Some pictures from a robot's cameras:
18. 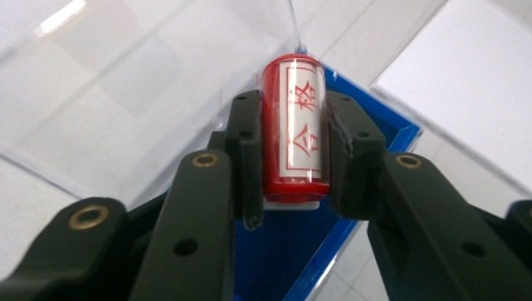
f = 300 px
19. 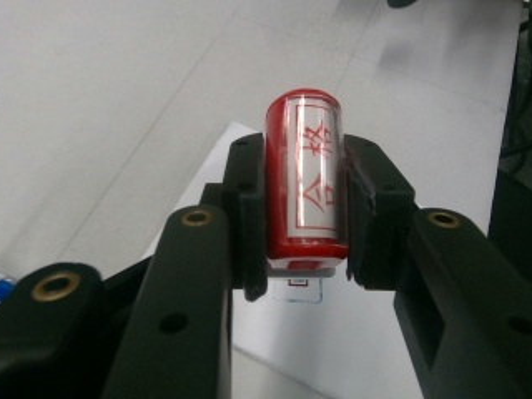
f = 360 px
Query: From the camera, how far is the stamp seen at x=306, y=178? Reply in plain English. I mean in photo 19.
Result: The stamp seen at x=306, y=178 lies at roughly 98 mm from the camera.
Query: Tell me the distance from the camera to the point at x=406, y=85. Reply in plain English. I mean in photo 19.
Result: The depth of the point at x=406, y=85 is 236 mm.
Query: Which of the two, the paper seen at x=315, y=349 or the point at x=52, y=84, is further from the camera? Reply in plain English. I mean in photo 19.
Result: Of the paper seen at x=315, y=349 and the point at x=52, y=84, the more distant from the viewpoint is the point at x=52, y=84.
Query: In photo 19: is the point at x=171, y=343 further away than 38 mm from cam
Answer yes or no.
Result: Yes
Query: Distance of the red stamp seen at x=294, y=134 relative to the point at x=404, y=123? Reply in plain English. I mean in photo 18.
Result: The estimated distance from the red stamp seen at x=294, y=134 to the point at x=404, y=123 is 91 mm.
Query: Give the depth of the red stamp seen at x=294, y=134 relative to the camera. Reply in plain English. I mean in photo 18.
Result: The distance from the camera to the red stamp seen at x=294, y=134 is 98 mm.
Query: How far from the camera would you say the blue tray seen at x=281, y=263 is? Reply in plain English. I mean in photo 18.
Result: Along the camera's viewing axis, the blue tray seen at x=281, y=263 is 138 mm out.
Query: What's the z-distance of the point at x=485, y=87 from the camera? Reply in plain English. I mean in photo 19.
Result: From the lens, the point at x=485, y=87 is about 238 mm away.
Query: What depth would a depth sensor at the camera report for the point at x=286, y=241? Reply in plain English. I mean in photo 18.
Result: From the lens, the point at x=286, y=241 is about 142 mm away.
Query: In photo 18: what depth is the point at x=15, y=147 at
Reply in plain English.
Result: The point at x=15, y=147 sits 171 mm from the camera.
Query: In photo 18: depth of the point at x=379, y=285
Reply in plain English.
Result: The z-distance from the camera to the point at x=379, y=285 is 147 mm.
